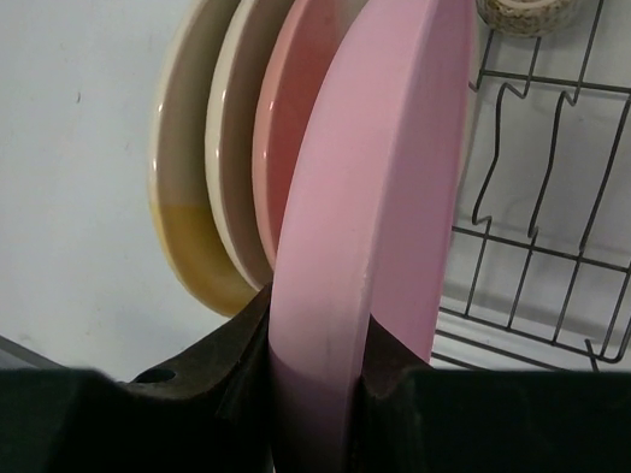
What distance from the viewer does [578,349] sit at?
33.3cm

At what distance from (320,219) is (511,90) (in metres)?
0.297

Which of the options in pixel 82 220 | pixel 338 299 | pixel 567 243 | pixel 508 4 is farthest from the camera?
pixel 82 220

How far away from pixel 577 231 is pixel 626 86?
99mm

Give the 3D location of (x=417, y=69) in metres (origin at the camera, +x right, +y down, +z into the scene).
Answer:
(0.017, -0.029, 0.080)

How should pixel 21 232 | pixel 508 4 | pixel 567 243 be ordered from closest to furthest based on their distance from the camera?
pixel 508 4, pixel 567 243, pixel 21 232

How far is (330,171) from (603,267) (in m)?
0.310

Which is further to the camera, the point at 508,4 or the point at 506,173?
the point at 506,173

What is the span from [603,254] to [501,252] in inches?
2.61

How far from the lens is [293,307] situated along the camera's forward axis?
0.078 meters

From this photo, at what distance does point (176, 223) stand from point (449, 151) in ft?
0.403

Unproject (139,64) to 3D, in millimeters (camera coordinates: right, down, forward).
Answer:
(-168, -164, 451)

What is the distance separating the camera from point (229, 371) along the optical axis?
0.077 meters

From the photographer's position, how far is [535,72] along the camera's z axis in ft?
1.031

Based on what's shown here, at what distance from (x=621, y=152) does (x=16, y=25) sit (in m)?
0.589

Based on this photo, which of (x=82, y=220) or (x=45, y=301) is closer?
(x=82, y=220)

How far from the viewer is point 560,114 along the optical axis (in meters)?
0.313

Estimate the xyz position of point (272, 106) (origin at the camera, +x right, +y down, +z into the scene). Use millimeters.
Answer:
(-16, -49, 180)

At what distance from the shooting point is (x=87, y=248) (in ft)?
1.696

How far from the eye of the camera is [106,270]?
51.1 centimetres

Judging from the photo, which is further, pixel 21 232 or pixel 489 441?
pixel 21 232

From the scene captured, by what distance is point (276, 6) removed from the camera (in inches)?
7.26

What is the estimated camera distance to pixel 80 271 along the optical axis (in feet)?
1.731
